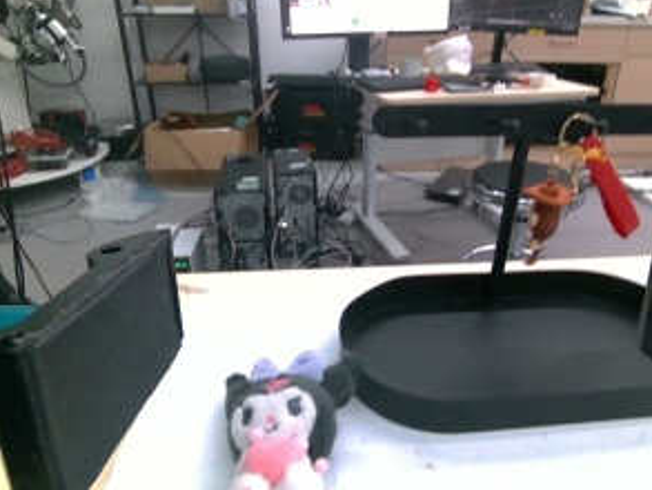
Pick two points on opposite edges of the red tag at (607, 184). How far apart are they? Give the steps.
True span ~ 7.6 cm
Edge pixels: (585, 139), (631, 231)
Span in pixels = sqrt((631 - 585)**2 + (231 - 139)**2) = 103 px
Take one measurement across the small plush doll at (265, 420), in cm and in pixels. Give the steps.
True span ~ 6.2 cm
Edge pixels: (228, 420), (334, 420)
Span in pixels = 334 - 228 = 106 px
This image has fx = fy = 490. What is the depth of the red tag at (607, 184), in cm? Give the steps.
Distance from the camera = focal length * true span / span in pixels = 490 * 7.6 / 103 = 36.2 cm
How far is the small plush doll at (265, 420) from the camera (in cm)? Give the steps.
Distance from the camera = focal length * true span / span in pixels = 490 * 6.2 / 106 = 28.7 cm
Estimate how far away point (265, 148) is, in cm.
290.0
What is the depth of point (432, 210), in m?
2.281
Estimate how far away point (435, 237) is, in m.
2.019
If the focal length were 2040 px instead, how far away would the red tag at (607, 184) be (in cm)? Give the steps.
Distance from the camera = focal length * true span / span in pixels = 2040 * 7.6 / 103 = 150.5 cm
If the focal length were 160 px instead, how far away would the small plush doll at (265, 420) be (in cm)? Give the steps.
Distance from the camera = focal length * true span / span in pixels = 160 * 6.2 / 106 = 9.4 cm
